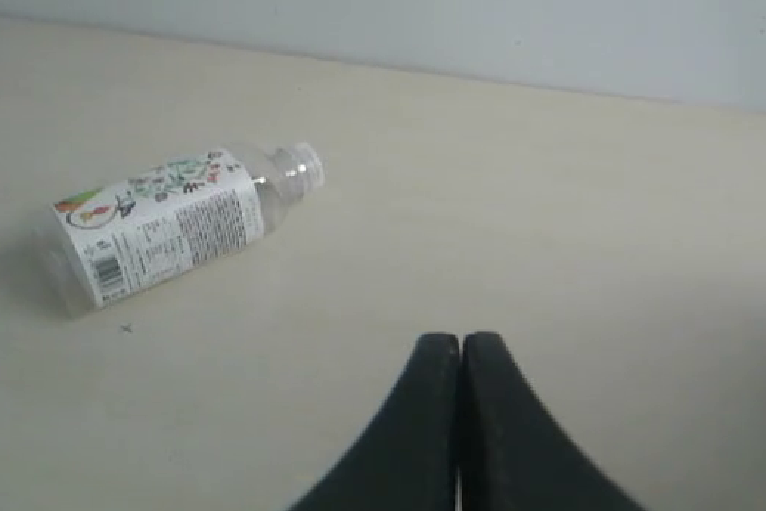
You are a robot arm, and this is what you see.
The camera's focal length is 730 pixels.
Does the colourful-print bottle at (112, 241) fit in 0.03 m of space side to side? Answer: nope
